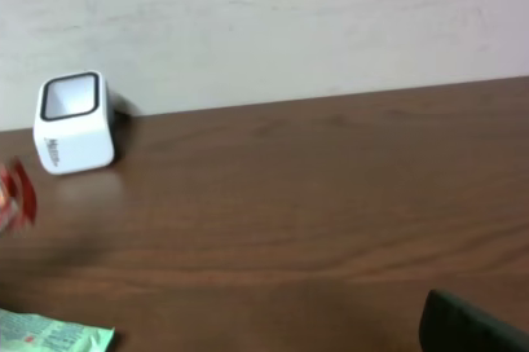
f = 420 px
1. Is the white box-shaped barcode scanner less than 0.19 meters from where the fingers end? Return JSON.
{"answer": false}
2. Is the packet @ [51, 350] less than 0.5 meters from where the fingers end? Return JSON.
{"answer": true}
